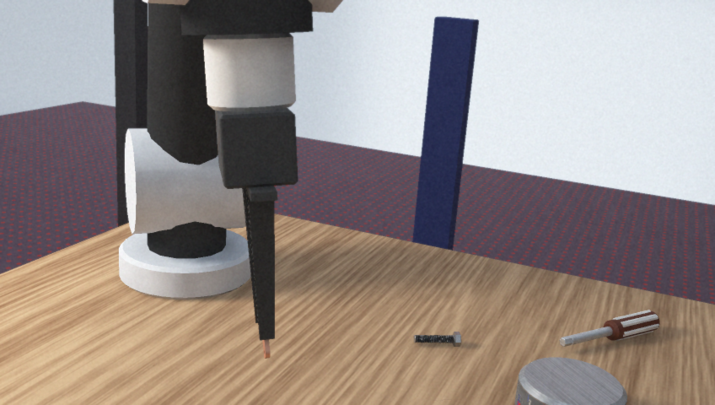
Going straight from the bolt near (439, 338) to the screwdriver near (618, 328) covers 0.183 m.
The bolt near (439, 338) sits 0.725 m from the camera.
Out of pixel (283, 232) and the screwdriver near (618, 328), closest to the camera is the screwdriver near (618, 328).
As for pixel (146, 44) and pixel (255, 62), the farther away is pixel (146, 44).
